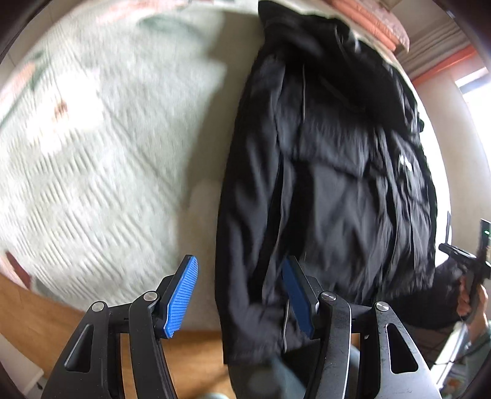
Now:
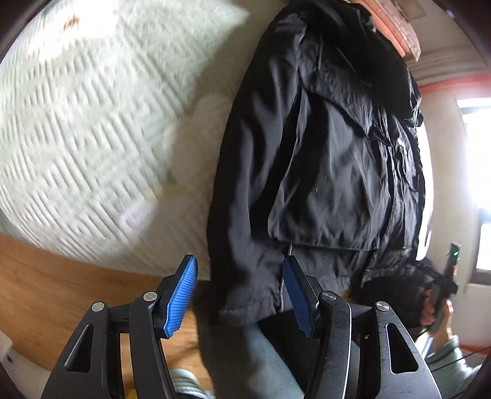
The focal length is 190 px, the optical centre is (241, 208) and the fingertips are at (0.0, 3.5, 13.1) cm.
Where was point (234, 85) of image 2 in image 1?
[221, 168]
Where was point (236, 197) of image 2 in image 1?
[232, 280]
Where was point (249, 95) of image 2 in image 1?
[232, 187]
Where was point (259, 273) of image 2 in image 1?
[261, 326]
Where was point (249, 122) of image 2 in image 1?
[234, 215]
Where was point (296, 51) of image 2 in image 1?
[273, 113]
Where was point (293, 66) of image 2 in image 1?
[270, 138]
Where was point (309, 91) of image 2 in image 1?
[292, 157]
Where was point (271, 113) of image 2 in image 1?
[252, 201]
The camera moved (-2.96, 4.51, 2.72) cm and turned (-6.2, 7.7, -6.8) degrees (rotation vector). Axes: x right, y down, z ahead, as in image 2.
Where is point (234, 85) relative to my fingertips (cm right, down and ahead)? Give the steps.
Same point in image 1: (221, 168)
Lens distortion: too large to triangulate
Depth: about 14.0 cm
Right of the camera: about -0.6 cm
Down from the camera: about -10.8 cm
From the fingertips = (right, down, depth) - fingertips = (-0.6, -10.8, 14.0) - (0.0, 3.5, 13.1) = (-0.6, -14.3, 0.9) cm
Between the fingers? no
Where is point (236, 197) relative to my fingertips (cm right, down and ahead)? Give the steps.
Same point in image 1: (232, 280)
Lens distortion: too large to triangulate
Depth: about 11.8 cm
Right of the camera = (x - centre x) * depth / focal length = (236 - 241) * 11.8 / 190 = -0.3 cm
Down from the camera = (y - centre y) * depth / focal length = (197 - 208) * 11.8 / 190 = -0.7 cm
From the fingertips = (right, down, depth) - fingertips = (-0.3, -0.7, 11.8) - (0.0, 3.5, 13.1) = (-0.3, -4.2, -1.3) cm
Between the fingers? no
